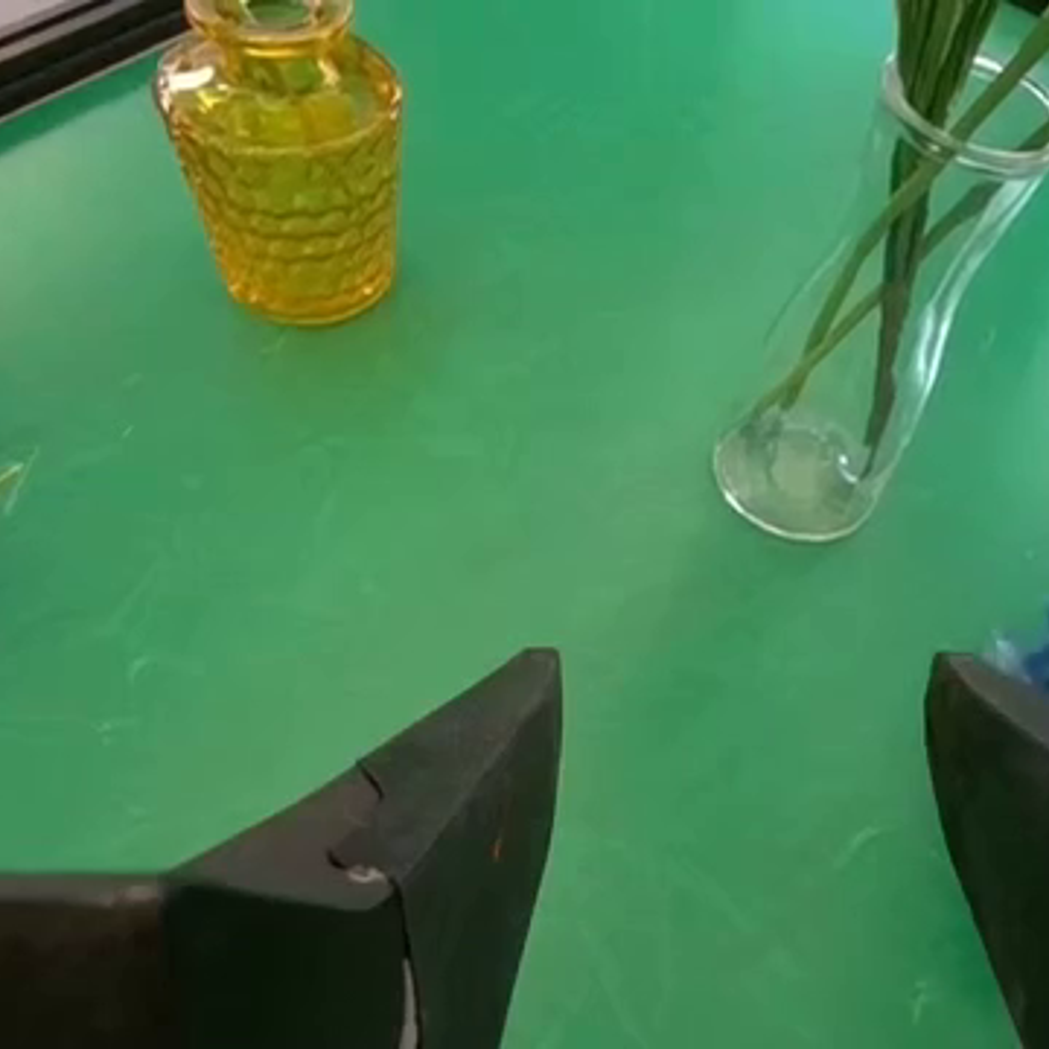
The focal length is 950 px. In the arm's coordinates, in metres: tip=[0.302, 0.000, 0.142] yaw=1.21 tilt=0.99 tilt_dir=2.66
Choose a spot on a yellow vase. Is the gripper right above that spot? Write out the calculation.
Yellow vase: at (284, 147)
Where the gripper would land: (557, 973)
Error right in the image ≈ -0.102 m
Error up in the image ≈ 0.209 m
Image right, in the arm's axes = (cos(yaw), sin(yaw)) = (cos(1.21), sin(1.21)) = (0.353, 0.936)
Image up, in the arm's axes = (-sin(yaw), cos(yaw)) = (-0.936, 0.353)
Move = error right · image right + error up · image up = -0.102 · (0.353, 0.936) + 0.209 · (-0.936, 0.353) = (-0.232, -0.022) m
New position = tip + move = (0.302, 0.000) + (-0.232, -0.022) = (0.070, -0.022) m
Length of the move = √((-0.232)² + (-0.022)²) = 0.233 m
Lined up (within 0.02 m)? 0.233 ≥ 0.02, so no
